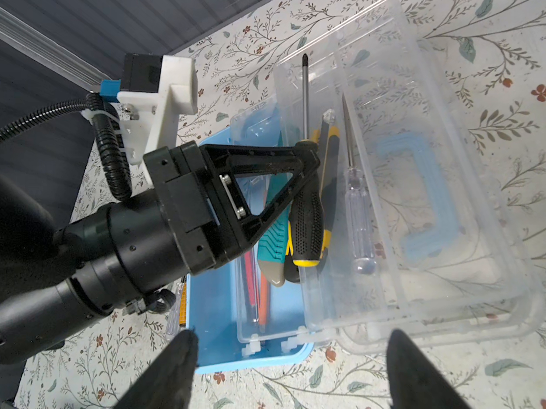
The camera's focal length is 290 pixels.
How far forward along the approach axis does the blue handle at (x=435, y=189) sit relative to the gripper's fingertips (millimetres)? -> 203 millimetres
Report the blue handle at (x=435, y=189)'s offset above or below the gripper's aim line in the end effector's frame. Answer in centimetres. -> 5.8 centimetres down
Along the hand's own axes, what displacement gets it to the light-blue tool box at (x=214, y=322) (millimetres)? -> 88 millimetres to the left, then 212 millimetres down, then 179 millimetres forward
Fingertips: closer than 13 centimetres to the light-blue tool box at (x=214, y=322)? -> no
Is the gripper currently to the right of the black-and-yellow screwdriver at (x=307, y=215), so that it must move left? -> no
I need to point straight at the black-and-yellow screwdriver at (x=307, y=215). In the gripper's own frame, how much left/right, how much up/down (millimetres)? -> 14 millimetres to the right, then 29 millimetres down
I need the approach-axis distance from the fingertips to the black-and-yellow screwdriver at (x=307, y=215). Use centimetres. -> 11.7 centimetres
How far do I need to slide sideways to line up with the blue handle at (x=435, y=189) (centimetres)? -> 15.2 centimetres to the right
